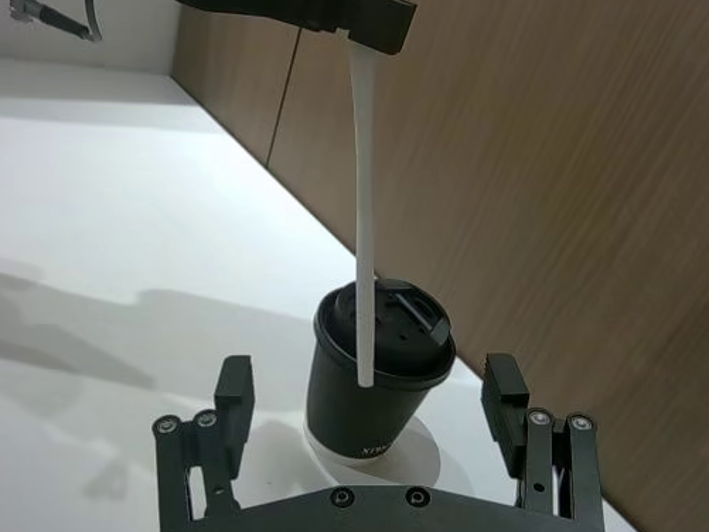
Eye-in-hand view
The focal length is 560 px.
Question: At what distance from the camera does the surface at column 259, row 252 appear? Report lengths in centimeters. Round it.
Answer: 56 centimeters

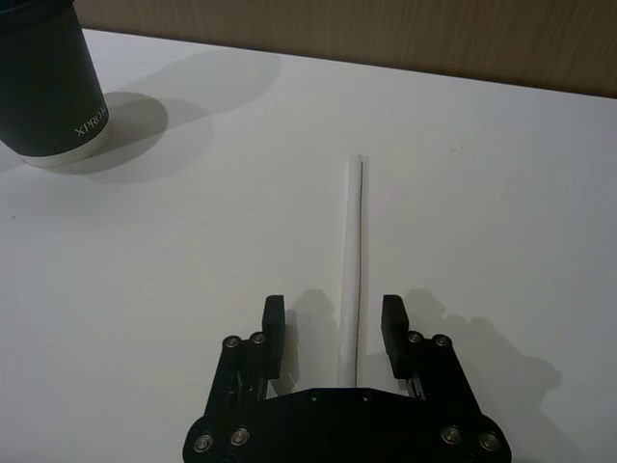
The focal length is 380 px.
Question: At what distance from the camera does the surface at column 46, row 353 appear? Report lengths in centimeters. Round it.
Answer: 18 centimeters

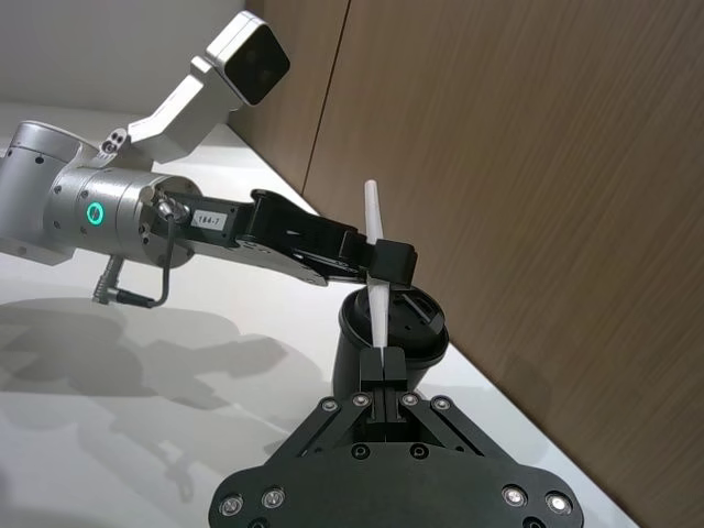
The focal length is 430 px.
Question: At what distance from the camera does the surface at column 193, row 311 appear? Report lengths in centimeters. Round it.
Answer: 43 centimeters

